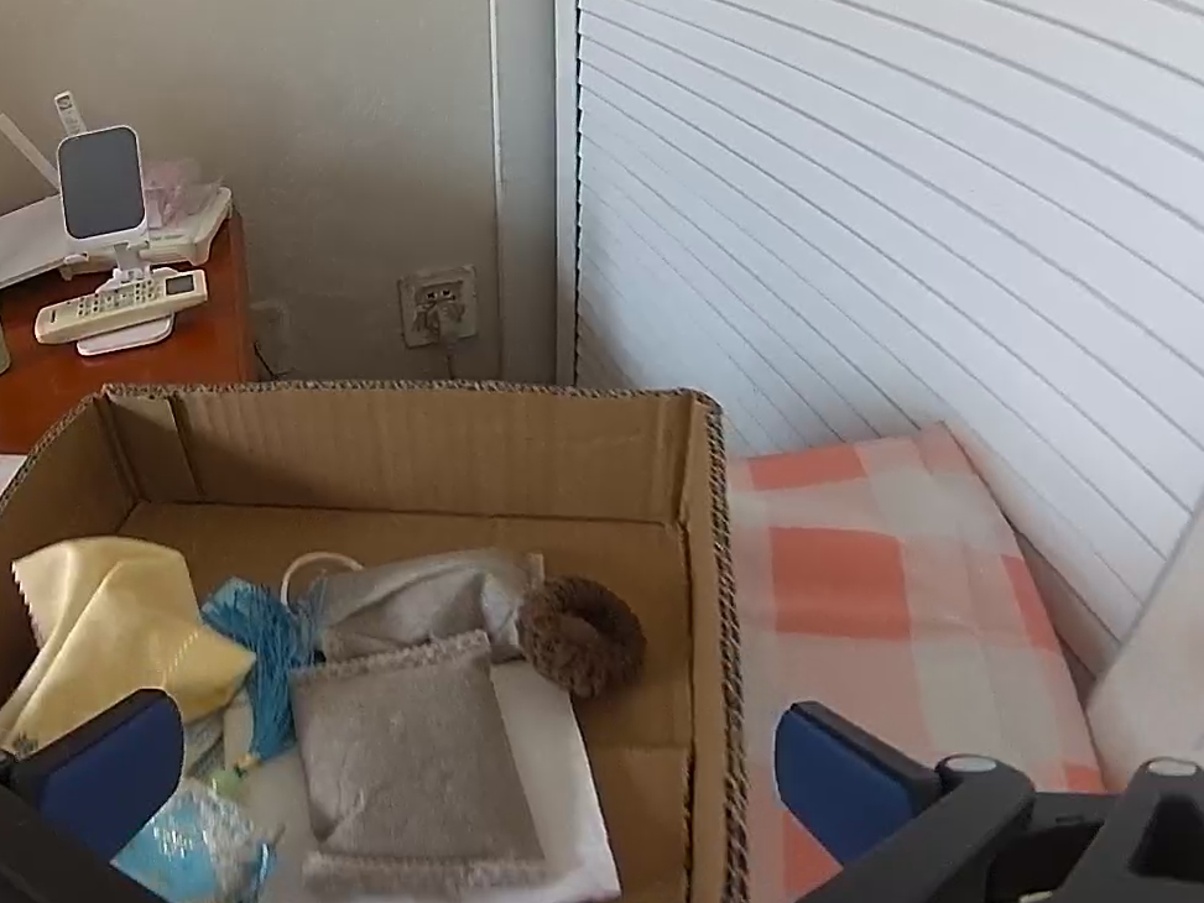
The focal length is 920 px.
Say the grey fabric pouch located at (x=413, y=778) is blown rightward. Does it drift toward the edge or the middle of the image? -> the middle
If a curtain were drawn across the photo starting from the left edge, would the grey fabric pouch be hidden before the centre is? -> yes
